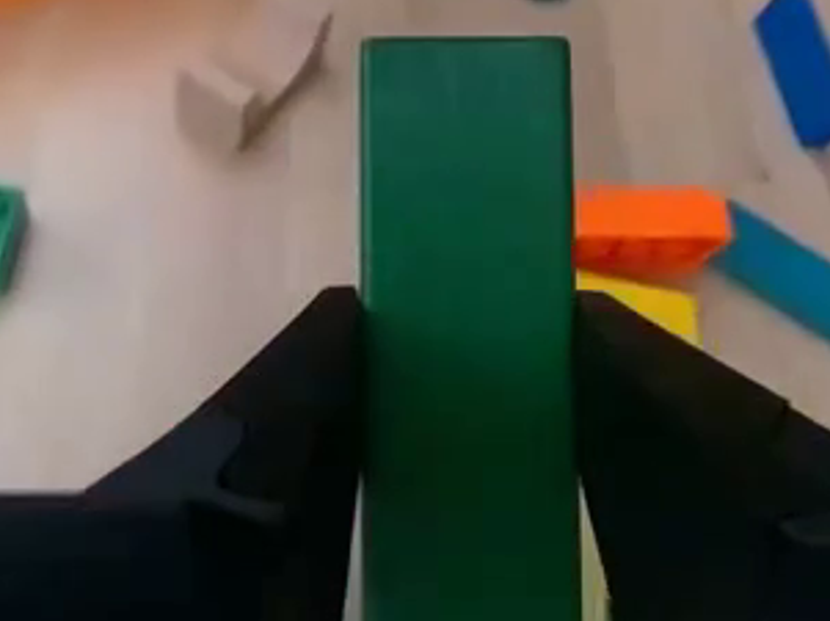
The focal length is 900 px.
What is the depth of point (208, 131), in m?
0.341
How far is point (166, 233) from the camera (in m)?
0.322
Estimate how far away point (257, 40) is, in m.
0.353
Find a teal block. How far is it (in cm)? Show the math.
Location: (801, 282)
Edge pixels: (778, 307), (813, 251)
Span in the image = sqrt((813 - 778)^2 + (307 - 251)^2) = 66 px
Real span: about 2.7 cm
Depth = focal length * real span / span in the image = 900 * 2.7 / 66 = 36.8 cm
